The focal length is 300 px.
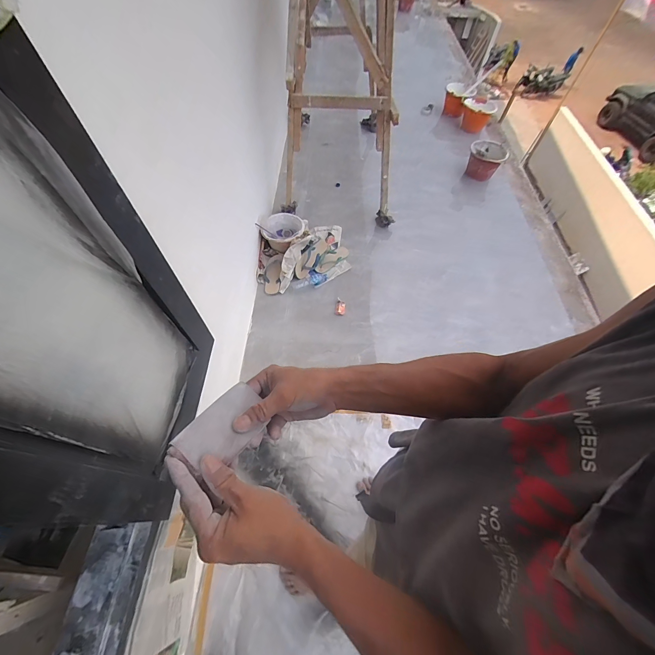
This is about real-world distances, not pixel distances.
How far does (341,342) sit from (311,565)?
53.20 inches

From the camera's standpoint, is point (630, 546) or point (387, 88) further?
point (387, 88)

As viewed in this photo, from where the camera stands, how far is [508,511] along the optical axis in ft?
0.791

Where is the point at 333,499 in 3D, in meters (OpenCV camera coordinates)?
(0.026, 0.694, 1.220)

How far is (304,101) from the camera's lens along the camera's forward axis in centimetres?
152.7

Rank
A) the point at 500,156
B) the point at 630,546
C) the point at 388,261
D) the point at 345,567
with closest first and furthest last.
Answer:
the point at 630,546 < the point at 345,567 < the point at 388,261 < the point at 500,156

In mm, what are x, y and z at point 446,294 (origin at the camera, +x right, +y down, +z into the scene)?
(704, -196, 1792)

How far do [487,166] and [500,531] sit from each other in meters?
2.630

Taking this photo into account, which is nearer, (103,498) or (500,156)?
(103,498)

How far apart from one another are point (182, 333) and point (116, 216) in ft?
1.223

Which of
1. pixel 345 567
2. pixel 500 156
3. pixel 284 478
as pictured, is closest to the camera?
pixel 345 567

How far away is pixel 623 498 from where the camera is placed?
0.523 feet

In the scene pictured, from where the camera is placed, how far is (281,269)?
1.673 m

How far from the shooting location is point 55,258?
1.455ft

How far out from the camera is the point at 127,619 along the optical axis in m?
0.702

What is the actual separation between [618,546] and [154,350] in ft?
2.657

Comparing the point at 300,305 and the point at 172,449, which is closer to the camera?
the point at 172,449

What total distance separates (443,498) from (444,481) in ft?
0.058

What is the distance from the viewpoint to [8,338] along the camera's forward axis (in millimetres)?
390

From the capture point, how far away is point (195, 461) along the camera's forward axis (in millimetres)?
287

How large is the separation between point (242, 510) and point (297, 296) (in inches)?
58.05

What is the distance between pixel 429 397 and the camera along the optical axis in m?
0.375

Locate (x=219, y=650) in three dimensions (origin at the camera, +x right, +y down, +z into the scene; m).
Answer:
(-0.360, 1.083, 1.011)
